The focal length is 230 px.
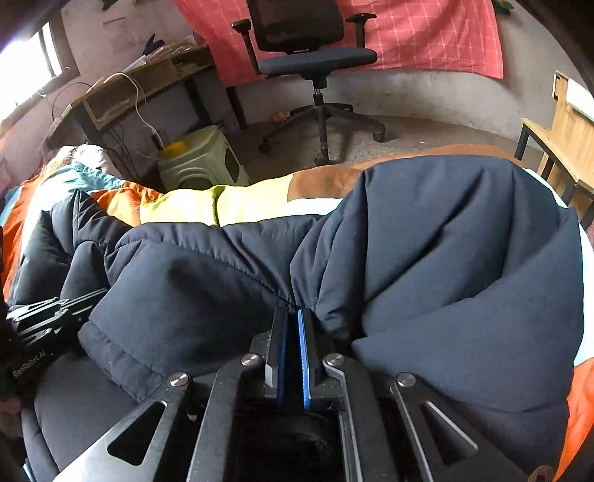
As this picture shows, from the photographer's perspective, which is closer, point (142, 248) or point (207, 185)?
point (142, 248)

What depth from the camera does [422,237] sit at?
0.277 ft

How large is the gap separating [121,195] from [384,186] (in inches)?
13.62

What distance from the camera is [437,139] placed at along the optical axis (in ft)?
3.154

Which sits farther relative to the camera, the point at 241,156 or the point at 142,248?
the point at 241,156

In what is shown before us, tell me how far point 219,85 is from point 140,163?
2.574 feet

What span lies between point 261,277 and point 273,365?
0.053 meters

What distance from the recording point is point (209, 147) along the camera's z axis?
2.096 ft

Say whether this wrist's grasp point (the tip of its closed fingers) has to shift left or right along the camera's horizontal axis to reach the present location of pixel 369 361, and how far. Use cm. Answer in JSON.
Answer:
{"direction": "right", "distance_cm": 3.0}

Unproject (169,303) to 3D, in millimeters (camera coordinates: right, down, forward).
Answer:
(-62, 22, 99)

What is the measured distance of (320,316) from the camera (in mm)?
98

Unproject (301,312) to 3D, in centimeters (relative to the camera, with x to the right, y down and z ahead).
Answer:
(0.3, 2.4, 10.1)

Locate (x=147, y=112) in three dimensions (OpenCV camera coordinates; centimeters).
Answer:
(-84.8, -84.2, 89.7)

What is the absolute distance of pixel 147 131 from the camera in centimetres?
90.0

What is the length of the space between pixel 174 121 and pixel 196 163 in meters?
0.919

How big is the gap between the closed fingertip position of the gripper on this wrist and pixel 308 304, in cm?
2.5

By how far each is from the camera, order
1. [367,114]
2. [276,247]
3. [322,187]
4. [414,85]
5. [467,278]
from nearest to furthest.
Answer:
[467,278] < [276,247] < [322,187] < [414,85] < [367,114]

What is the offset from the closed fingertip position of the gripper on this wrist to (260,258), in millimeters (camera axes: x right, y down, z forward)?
(-19, -36, -11)

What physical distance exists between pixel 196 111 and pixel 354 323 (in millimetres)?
1809

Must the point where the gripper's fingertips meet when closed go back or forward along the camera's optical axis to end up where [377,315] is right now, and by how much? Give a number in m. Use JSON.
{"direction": "back", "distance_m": 0.035}

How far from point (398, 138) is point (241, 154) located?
0.877 metres

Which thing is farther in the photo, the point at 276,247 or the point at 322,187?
the point at 322,187

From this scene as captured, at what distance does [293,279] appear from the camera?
0.112 meters

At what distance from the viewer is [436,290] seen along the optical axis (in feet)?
0.263

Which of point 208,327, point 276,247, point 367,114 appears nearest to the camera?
point 208,327

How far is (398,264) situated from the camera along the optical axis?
0.090 meters

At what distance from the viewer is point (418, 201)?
8.6cm
